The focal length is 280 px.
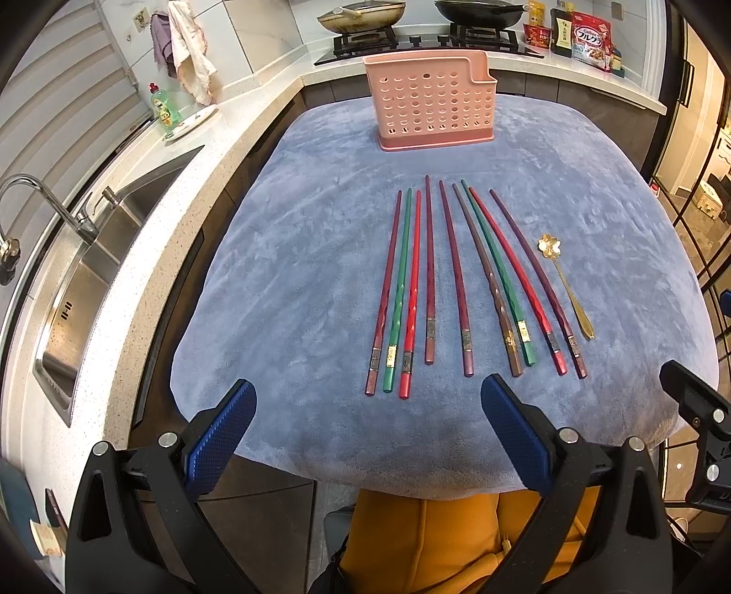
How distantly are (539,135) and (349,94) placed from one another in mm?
588

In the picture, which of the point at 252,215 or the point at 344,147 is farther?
the point at 344,147

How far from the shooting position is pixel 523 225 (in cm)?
27.6

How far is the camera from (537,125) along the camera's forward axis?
38.5cm

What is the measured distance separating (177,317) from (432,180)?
1.258 ft

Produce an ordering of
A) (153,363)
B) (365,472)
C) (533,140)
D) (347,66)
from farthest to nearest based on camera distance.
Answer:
1. (347,66)
2. (533,140)
3. (153,363)
4. (365,472)

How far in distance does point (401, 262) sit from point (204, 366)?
234 millimetres

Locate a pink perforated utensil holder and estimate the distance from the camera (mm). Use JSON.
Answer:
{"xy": [434, 102], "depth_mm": 314}

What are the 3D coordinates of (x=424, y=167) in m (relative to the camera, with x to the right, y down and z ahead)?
(0.080, -0.178, 0.354)

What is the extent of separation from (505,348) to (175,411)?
39.1 centimetres

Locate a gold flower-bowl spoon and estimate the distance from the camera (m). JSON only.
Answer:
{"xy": [567, 287], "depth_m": 0.230}

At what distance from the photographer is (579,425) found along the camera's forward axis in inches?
6.56

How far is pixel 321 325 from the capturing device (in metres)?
0.260

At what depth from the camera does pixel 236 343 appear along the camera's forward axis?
0.874 feet

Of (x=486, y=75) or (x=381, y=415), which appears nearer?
(x=381, y=415)

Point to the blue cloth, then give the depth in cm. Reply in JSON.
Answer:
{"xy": [296, 273], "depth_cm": 29.6}

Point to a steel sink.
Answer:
(86, 283)

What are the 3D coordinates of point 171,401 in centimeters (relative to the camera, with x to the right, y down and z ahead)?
(-25.3, 13.7, 28.0)

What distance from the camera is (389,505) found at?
23.4 cm

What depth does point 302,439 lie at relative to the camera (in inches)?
8.24

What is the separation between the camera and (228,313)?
28.6 cm
